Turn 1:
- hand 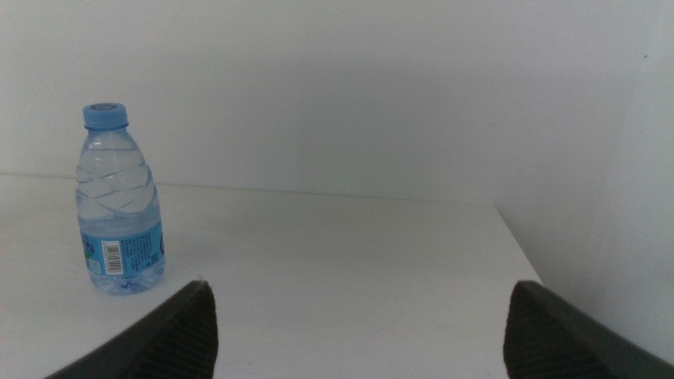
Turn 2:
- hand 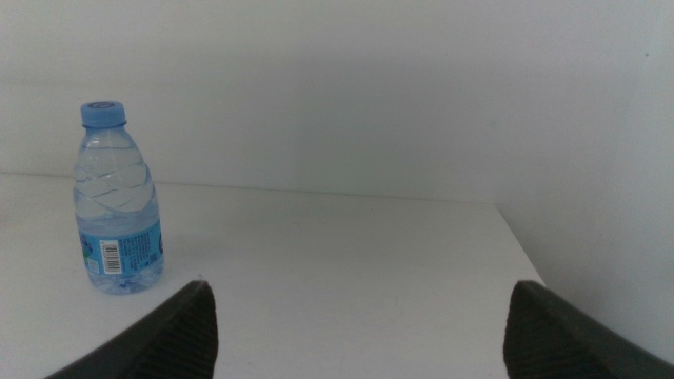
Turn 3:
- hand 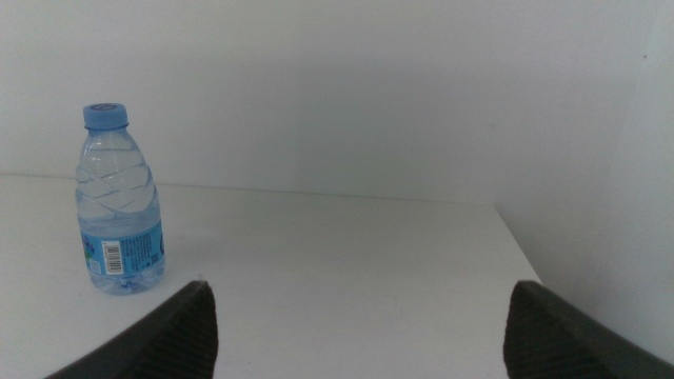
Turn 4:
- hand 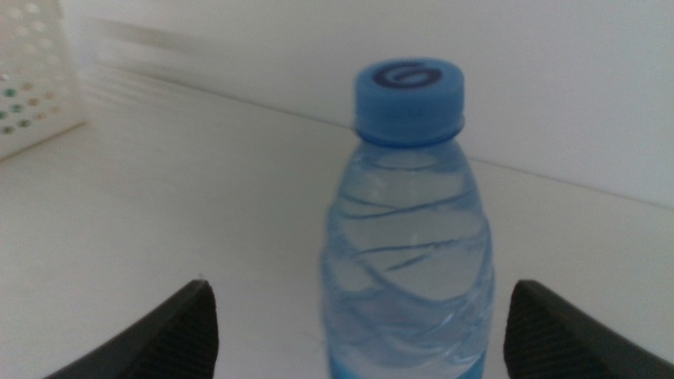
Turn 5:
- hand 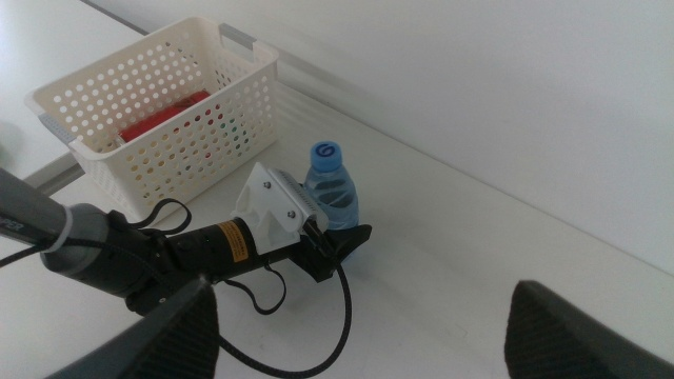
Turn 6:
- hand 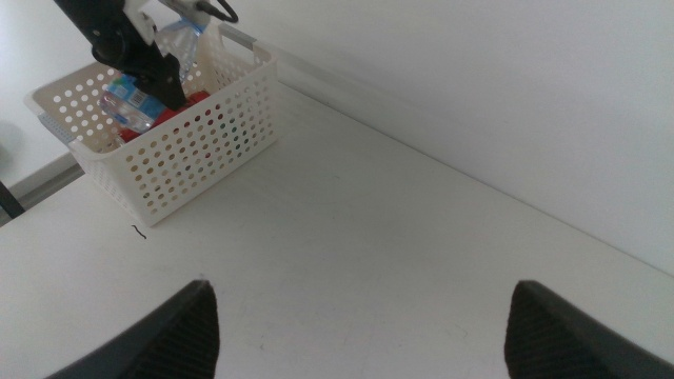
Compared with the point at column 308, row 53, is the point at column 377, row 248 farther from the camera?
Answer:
No.
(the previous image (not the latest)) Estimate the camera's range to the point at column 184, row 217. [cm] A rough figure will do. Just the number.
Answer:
62
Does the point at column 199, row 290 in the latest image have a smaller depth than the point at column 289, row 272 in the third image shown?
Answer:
Yes.
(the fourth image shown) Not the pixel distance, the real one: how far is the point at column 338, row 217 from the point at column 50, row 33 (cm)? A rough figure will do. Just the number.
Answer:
33
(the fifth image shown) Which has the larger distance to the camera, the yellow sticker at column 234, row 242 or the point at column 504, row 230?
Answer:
point at column 504, row 230
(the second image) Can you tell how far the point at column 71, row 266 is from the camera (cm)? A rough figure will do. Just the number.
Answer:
46
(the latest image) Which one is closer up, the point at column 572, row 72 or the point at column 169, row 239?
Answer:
point at column 572, row 72
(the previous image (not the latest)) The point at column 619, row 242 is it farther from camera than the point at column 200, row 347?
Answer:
Yes.
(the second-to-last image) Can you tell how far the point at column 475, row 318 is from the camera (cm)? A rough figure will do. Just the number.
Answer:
53
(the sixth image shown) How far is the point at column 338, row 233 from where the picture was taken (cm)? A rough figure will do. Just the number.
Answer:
61
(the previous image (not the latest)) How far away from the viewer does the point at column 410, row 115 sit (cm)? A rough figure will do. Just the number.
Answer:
68
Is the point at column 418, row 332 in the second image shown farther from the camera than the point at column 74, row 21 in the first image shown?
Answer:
No.
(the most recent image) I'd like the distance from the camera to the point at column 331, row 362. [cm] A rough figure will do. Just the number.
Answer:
49
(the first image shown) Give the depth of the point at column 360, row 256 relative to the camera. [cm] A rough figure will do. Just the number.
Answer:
52
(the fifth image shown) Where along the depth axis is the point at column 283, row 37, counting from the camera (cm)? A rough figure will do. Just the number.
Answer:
75
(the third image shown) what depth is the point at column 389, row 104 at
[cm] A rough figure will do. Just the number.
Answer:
60
